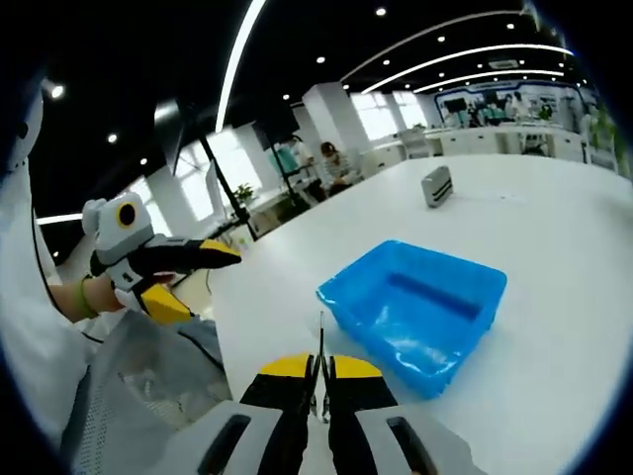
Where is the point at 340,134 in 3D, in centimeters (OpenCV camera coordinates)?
(40.9, -228.9, 351.5)

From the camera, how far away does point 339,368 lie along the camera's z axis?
0.08 meters

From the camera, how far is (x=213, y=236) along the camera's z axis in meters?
0.70

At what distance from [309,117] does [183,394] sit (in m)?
5.25

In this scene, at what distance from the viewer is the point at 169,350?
204 mm

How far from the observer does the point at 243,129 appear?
12.245 feet

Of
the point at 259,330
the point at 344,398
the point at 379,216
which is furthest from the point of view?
the point at 379,216

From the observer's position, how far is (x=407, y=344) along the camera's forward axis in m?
0.18

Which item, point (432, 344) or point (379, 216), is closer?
point (432, 344)

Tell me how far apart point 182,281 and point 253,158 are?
3044 millimetres

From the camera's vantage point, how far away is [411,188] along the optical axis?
576 mm

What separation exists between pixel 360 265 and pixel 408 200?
0.35 metres

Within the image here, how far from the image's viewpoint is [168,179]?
3213mm

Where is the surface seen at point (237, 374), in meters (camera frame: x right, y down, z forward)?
(-0.105, 0.156, 0.223)

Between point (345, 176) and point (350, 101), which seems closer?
point (345, 176)

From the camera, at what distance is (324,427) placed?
0.439 ft

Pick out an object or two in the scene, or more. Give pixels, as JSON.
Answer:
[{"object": "tweezers", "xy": [320, 341]}]

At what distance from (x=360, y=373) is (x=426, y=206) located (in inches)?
17.80
